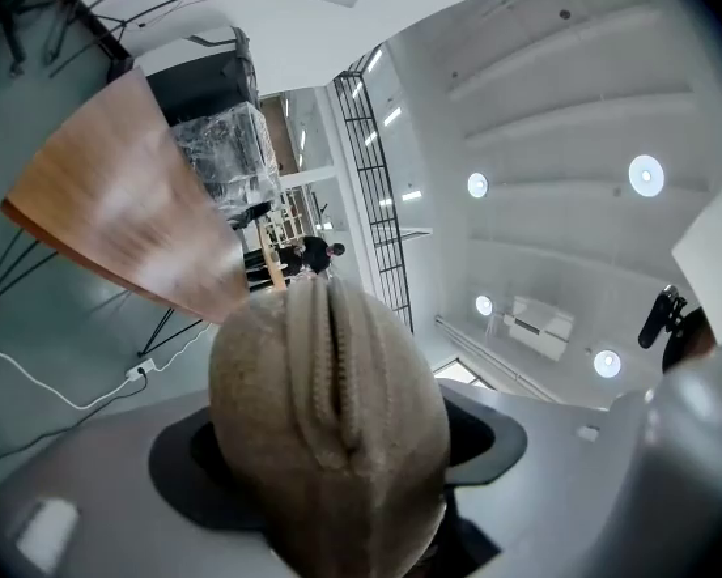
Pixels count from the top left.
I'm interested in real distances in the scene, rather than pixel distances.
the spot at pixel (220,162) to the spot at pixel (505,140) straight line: 5.54m
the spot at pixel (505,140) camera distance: 3.33m
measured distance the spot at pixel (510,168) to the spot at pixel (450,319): 4.64m
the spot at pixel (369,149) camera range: 4.18m
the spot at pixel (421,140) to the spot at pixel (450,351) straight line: 5.96m
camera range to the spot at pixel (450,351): 5.42m
